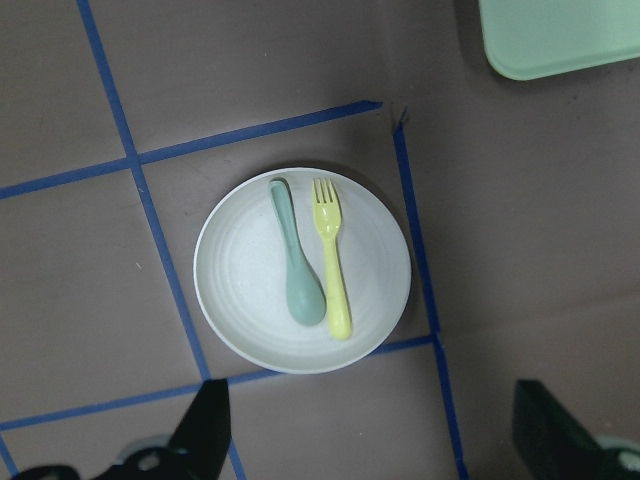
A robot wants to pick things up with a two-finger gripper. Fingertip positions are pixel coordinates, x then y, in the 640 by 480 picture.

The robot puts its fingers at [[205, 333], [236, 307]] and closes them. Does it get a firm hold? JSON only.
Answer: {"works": true}

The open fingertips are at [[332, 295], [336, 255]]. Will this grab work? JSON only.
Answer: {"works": false, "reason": "too_narrow"}

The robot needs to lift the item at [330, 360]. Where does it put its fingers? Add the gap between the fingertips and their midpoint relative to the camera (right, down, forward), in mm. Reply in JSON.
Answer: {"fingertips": [[313, 273], [355, 278]], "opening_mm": 41, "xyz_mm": [6, 35, 460]}

